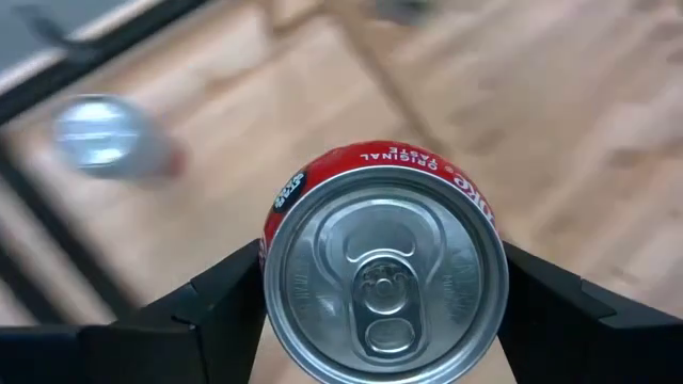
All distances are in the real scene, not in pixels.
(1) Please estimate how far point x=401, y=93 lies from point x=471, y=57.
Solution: 10.8 cm.
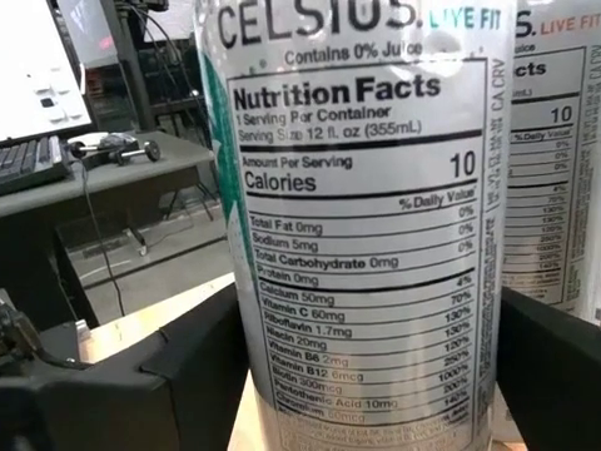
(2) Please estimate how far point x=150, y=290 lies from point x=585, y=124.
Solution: 250.9 cm.
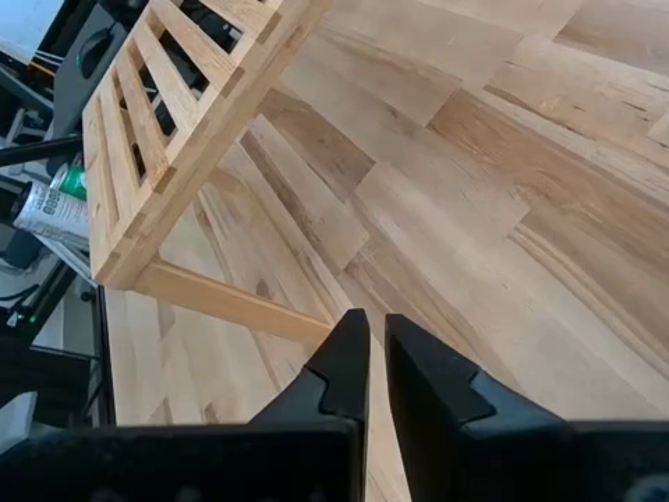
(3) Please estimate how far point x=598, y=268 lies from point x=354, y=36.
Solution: 34.3 cm.
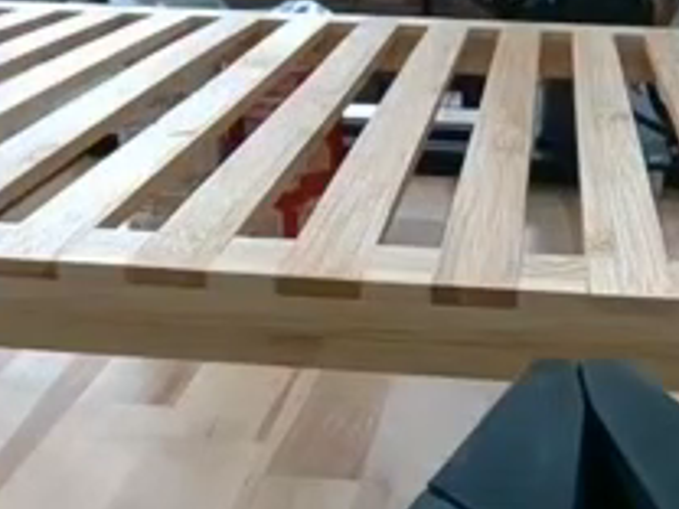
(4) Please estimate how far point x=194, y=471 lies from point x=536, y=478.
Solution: 37.4 cm.
